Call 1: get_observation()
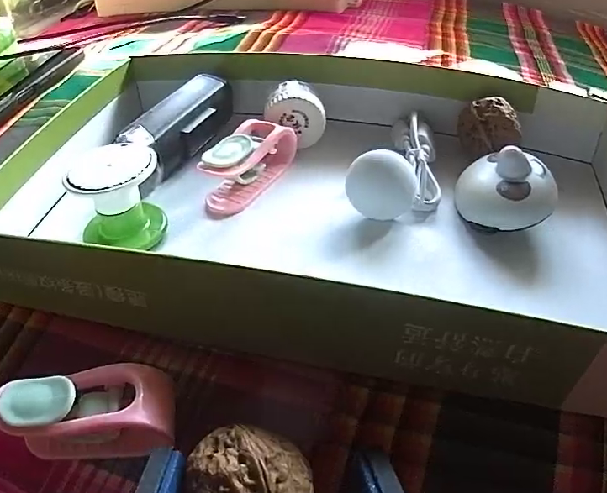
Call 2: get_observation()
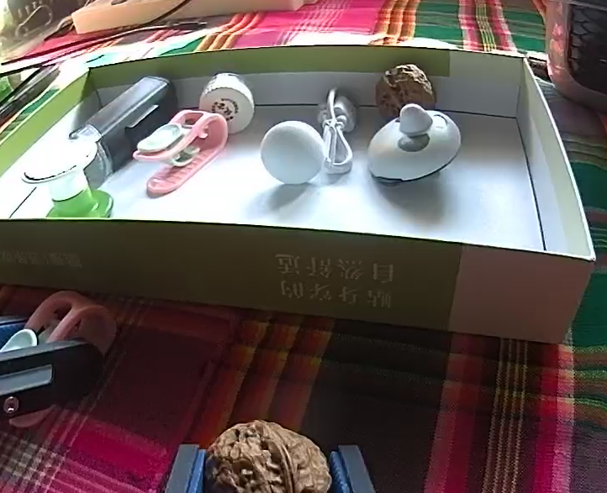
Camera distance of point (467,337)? 5.9 inches
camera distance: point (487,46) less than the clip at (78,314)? No
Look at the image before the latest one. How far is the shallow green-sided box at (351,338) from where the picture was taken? 5.2 inches
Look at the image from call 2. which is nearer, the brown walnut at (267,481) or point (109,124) The brown walnut at (267,481)
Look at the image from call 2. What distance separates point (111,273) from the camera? 6.6 inches
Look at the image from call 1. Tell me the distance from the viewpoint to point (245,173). 8.2 inches
